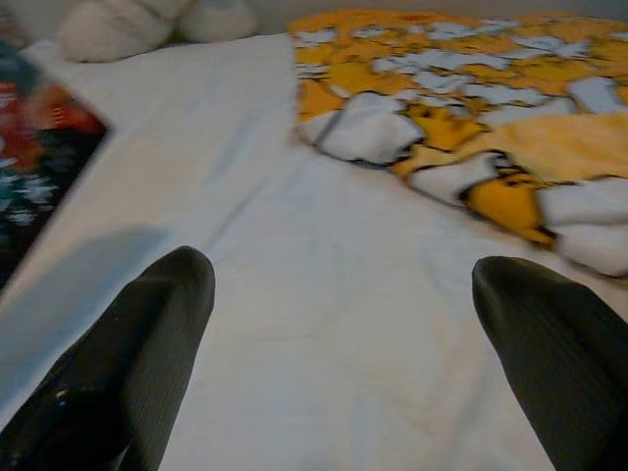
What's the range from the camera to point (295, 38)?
95.0 centimeters.
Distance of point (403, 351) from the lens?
24.5 centimeters.
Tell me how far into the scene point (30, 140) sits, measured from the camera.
26.1 centimeters.
